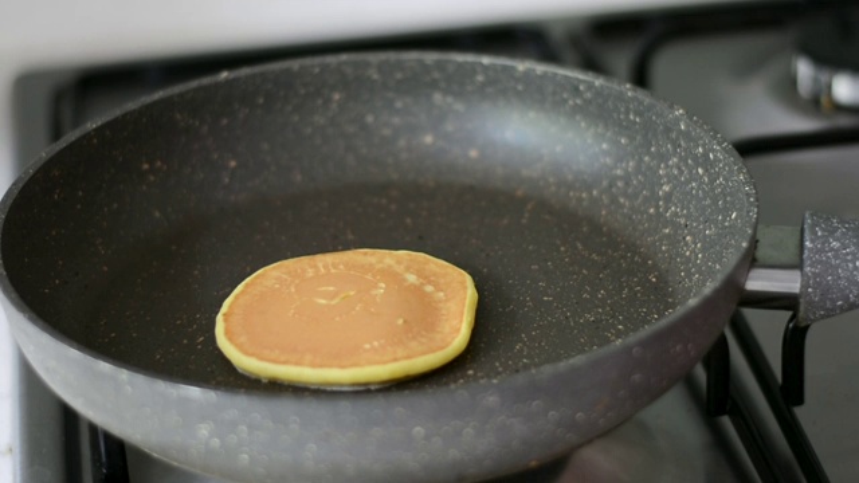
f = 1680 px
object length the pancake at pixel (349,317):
0.093m
